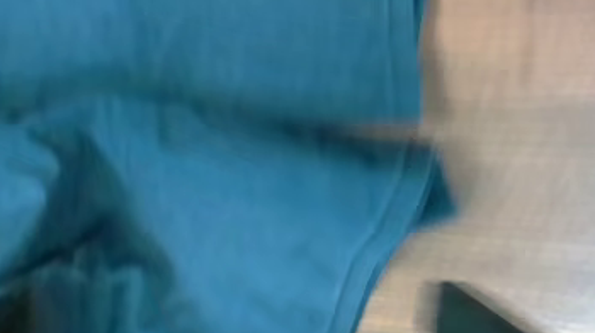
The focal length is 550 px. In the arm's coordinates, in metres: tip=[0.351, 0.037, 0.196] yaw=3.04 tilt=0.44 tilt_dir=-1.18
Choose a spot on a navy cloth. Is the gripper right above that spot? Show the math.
Navy cloth: at (77, 0)
Where the gripper would land: (333, 153)
Offset right in the picture ≈ -0.156 m
Offset up in the picture ≈ 0.085 m
Picture right, in the arm's axes = (cos(yaw), sin(yaw)) = (cos(3.04), sin(3.04)) = (-0.995, 0.101)
Picture up, in the arm's axes = (-sin(yaw), cos(yaw)) = (-0.101, -0.995)
Move = offset right × picture right + offset up × picture up = -0.156 × (-0.995, 0.101) + 0.085 × (-0.101, -0.995) = (0.147, -0.100) m
Target = tip + move = (0.351, 0.037) + (0.147, -0.100) = (0.498, -0.063) m
Distance to move = √(0.147² + (-0.100)²) = 0.178 m
Lined up (within 0.02 m)? 0.178 ≥ 0.02, so no
